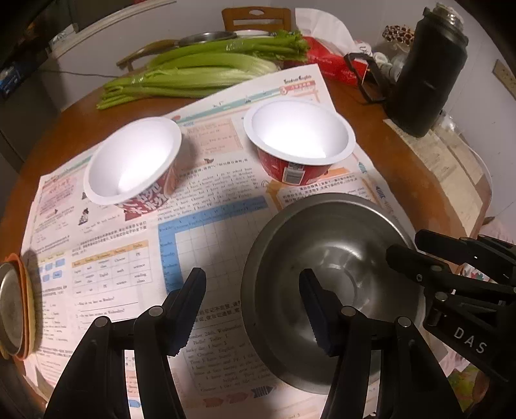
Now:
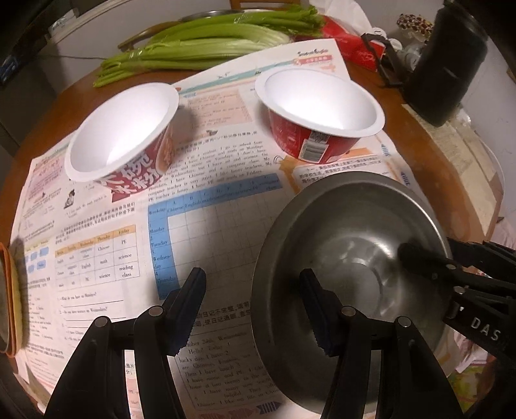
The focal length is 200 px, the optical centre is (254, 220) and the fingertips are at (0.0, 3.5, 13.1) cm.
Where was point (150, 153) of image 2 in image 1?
[160, 182]
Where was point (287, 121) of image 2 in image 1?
[269, 154]
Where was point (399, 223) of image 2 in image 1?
[370, 234]
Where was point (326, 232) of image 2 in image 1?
[304, 243]
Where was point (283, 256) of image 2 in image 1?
[265, 264]
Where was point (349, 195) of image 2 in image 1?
[322, 212]
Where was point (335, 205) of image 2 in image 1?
[311, 221]
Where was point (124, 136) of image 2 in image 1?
[133, 164]
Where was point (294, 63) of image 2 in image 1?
[281, 91]
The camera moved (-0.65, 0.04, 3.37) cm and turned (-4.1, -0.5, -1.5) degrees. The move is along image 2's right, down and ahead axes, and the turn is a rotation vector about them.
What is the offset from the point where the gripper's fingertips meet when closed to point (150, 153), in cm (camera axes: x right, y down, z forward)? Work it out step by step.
In image 1: (160, 182)
Lens distortion: too large to triangulate
Estimated depth ≈ 11.7 cm
Right of the camera ≈ -7.1 cm
Down from the camera ≈ -4.6 cm
Offset = (right, down, depth) − fingertips = (-7.1, -4.6, 11.7) − (0.0, 3.5, 13.1) = (-7.1, -8.1, -1.4) cm
Would the fingertips close on that exact spot? no
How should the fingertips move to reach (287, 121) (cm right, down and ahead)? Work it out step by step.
In image 1: (269, 154)
Lens distortion: too large to triangulate
Estimated depth ≈ 12.3 cm
Right of the camera ≈ 2.3 cm
Down from the camera ≈ -6.8 cm
Offset = (right, down, depth) − fingertips = (2.3, -6.8, 12.3) − (0.0, 3.5, 13.1) = (2.3, -10.3, -0.8) cm
Would the fingertips close on that exact spot? no
